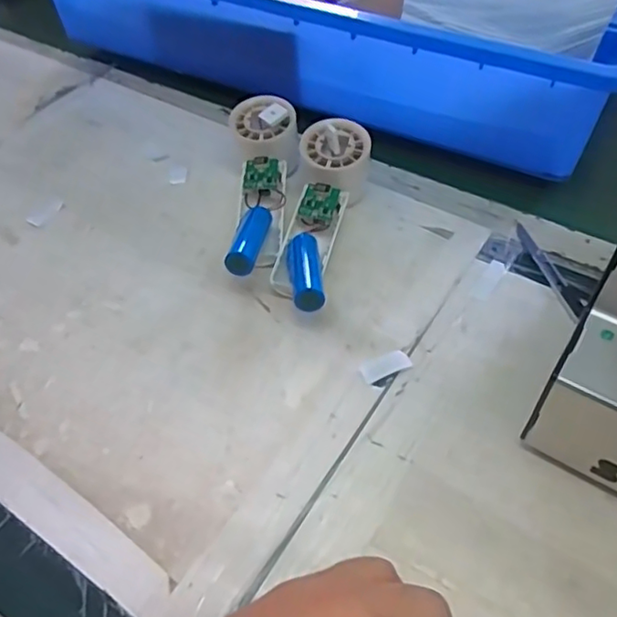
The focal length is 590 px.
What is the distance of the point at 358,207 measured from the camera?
0.50 metres

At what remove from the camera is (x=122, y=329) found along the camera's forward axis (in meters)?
0.44

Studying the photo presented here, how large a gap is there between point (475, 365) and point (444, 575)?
14.2 cm

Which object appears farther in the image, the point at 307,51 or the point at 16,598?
the point at 307,51

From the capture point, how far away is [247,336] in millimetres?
432

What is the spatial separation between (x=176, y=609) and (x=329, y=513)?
9.8 cm

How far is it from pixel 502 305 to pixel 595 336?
119 millimetres

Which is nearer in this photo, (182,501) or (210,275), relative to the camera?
(182,501)

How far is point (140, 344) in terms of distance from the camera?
1.419ft

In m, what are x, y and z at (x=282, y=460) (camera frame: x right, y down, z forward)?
(-0.016, 0.096, 0.373)

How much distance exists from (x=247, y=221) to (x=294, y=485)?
0.21 metres

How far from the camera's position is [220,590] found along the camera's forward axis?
0.33m

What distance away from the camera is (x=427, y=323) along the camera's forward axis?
43.1 cm

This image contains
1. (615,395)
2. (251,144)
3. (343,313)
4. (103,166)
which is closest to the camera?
(615,395)

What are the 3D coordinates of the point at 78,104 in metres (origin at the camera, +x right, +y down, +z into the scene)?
(-0.242, -0.214, 0.623)

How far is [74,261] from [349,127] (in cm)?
25.0

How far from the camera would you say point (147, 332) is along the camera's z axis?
439 mm

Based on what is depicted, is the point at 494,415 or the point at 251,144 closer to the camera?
the point at 494,415

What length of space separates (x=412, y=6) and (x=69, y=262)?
1.663 feet

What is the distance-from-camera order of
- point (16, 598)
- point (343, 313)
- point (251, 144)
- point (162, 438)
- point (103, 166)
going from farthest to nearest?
point (103, 166)
point (251, 144)
point (343, 313)
point (162, 438)
point (16, 598)

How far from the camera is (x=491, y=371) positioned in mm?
404

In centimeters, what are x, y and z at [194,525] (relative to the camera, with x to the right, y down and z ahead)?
(-6.7, 12.7, 34.8)

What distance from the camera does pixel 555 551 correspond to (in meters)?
0.33
